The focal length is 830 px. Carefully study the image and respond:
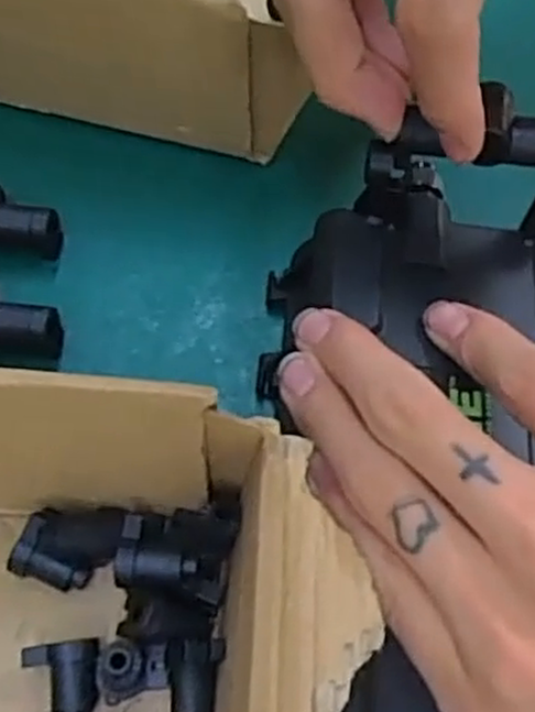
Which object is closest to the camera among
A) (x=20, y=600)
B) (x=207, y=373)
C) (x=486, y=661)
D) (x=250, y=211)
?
(x=486, y=661)

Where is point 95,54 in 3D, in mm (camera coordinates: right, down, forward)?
(-55, -98, 270)

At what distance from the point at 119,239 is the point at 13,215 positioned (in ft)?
0.113

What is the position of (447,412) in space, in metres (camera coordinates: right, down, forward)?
(0.039, 0.012, 0.179)

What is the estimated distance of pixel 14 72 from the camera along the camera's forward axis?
29.0 cm

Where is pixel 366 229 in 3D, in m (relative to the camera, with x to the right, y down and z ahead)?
(0.030, -0.038, 0.247)

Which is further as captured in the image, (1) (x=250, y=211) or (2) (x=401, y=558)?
(1) (x=250, y=211)

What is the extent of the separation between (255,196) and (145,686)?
16.2cm

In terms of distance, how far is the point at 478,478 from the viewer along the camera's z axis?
0.557ft

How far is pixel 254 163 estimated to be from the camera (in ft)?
0.978

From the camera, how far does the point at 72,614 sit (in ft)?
0.739

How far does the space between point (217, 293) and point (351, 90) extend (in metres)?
0.091

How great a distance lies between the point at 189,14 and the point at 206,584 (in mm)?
160

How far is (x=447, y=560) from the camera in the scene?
0.171m

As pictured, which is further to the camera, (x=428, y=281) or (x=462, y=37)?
(x=428, y=281)

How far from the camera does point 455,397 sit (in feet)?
0.735

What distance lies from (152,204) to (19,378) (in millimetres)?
128

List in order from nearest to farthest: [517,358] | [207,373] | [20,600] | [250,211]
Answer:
[517,358], [20,600], [207,373], [250,211]

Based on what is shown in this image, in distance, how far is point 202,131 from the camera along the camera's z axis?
0.291 meters

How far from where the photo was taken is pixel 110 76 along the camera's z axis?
0.277 m

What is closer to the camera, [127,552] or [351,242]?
[127,552]

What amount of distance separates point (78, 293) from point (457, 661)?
0.547ft

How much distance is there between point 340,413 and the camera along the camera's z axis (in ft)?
0.646
